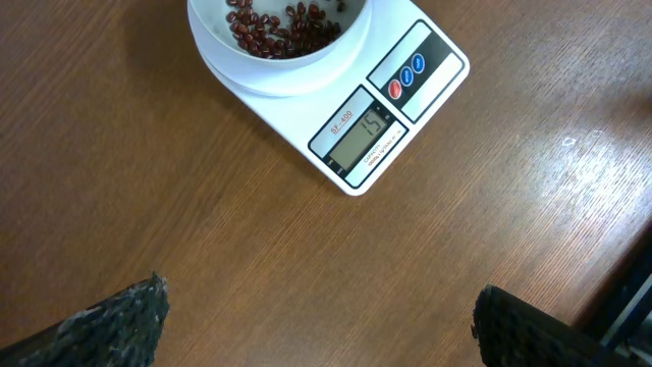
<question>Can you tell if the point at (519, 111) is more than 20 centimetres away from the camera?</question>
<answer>yes</answer>
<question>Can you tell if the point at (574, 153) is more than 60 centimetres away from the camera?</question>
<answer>no</answer>
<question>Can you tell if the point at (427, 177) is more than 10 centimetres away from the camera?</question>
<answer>yes</answer>
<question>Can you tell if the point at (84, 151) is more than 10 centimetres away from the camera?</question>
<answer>yes</answer>
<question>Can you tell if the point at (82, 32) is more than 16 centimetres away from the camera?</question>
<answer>yes</answer>
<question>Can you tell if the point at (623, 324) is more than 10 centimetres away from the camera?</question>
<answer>yes</answer>
